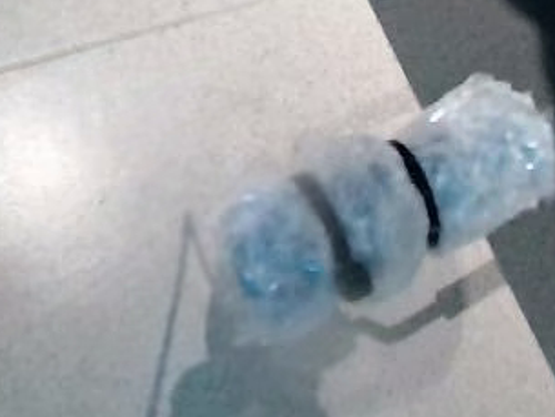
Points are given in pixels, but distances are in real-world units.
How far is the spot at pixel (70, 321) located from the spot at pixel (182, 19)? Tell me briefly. That's roughly 259 mm.
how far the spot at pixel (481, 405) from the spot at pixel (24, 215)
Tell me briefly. That's roughly 379 mm.
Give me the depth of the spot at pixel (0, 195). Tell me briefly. Maybe 445 mm.
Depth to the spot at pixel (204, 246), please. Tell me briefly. Roughly 457 mm from the viewpoint.
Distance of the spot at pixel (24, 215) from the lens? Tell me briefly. About 444 mm from the camera.
